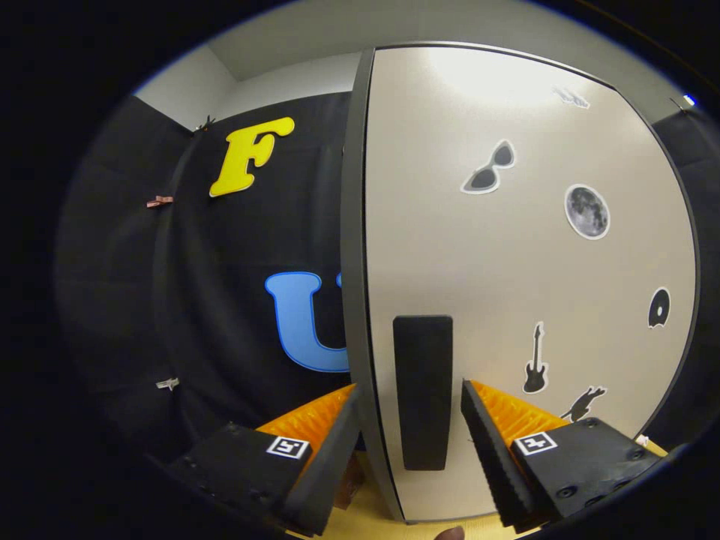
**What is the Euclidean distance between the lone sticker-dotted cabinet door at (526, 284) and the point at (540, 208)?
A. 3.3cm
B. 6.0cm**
B. 6.0cm

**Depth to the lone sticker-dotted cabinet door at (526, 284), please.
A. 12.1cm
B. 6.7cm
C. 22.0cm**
A. 12.1cm

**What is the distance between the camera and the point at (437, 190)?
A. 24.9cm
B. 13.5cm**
B. 13.5cm

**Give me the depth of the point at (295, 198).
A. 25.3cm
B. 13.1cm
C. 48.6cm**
C. 48.6cm

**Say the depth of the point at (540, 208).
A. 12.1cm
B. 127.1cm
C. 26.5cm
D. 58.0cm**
A. 12.1cm

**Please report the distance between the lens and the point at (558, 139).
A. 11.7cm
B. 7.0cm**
A. 11.7cm

